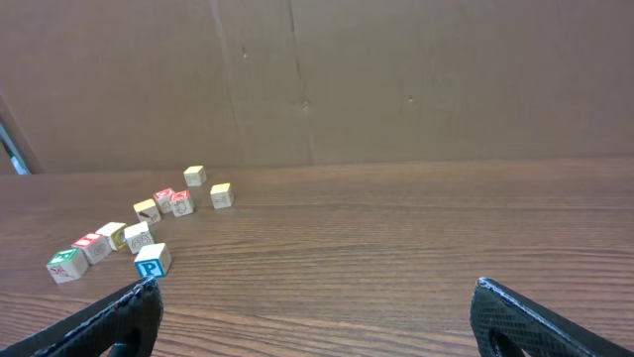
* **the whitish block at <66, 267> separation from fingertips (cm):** 44.9
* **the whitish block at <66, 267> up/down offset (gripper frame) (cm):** 20.1 down
